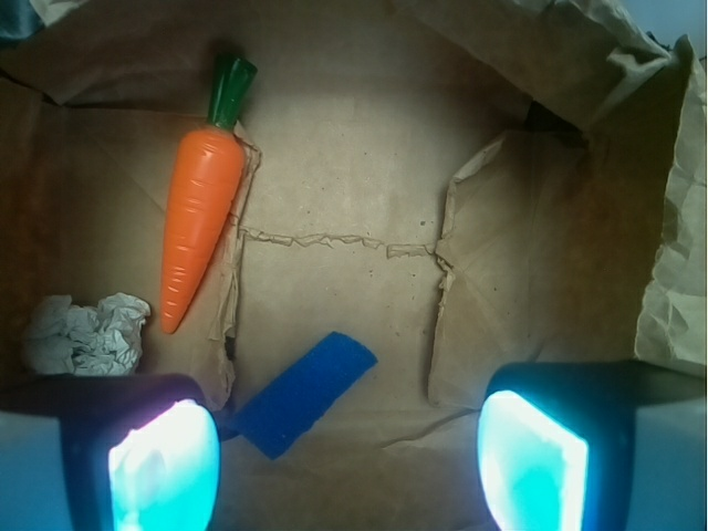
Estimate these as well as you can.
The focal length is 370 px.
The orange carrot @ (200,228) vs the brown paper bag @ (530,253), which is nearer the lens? the orange carrot
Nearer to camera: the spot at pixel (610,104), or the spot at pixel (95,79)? the spot at pixel (610,104)
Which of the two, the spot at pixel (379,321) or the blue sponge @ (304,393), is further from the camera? the spot at pixel (379,321)
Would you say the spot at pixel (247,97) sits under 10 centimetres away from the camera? no
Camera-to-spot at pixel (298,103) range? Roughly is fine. 18 centimetres
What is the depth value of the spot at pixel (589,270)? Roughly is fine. 17 centimetres
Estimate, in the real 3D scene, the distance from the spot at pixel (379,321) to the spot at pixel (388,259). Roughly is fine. 3 centimetres
